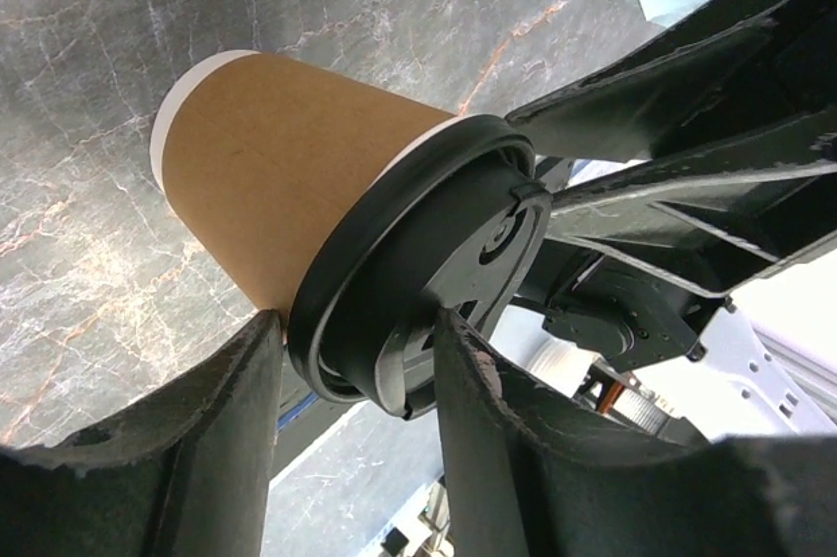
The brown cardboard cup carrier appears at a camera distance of 15 centimeters.
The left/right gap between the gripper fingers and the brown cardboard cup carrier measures 2 centimeters left.
